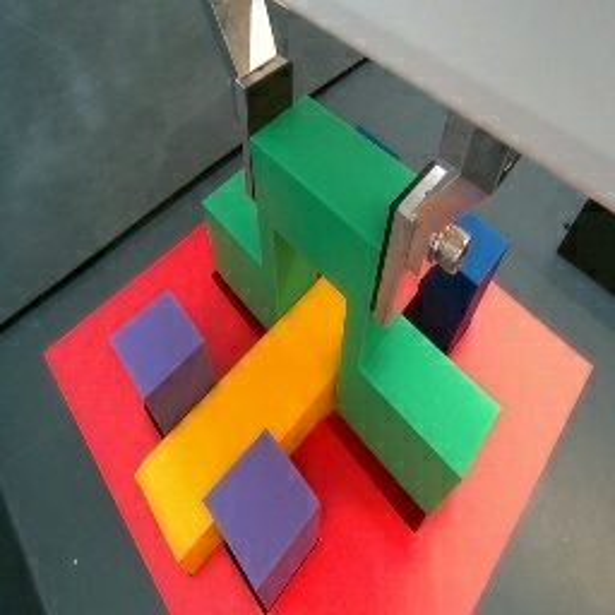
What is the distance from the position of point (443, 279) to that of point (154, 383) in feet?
0.46

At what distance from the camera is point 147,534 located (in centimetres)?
17.7

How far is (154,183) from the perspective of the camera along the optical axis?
34.1 cm

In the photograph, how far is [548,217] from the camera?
349 mm

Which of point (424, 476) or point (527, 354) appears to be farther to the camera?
point (527, 354)

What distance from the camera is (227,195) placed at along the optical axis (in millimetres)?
224

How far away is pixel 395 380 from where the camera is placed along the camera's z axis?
16.9cm

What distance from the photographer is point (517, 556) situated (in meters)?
0.22

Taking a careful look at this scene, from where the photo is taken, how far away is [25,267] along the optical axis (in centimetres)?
29.6

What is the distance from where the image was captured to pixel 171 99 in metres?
0.34

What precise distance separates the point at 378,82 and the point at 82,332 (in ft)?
1.25

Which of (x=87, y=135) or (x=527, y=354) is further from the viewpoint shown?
(x=87, y=135)

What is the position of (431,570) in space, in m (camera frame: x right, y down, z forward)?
(0.061, 0.091, 0.174)

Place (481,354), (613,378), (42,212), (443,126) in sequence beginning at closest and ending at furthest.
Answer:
(481,354), (613,378), (42,212), (443,126)

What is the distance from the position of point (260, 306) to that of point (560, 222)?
0.30m

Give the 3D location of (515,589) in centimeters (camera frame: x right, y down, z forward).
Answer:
(12.5, 12.2, 21.6)

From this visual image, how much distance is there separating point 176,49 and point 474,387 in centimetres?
33.2

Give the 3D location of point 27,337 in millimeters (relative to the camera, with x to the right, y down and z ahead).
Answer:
(-214, 16, 292)

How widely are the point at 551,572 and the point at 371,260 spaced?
201 millimetres

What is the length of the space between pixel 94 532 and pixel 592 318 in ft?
1.25

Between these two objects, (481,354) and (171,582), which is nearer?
(171,582)

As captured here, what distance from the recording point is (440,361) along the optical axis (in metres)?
0.17

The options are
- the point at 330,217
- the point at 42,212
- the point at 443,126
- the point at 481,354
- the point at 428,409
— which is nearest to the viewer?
the point at 330,217
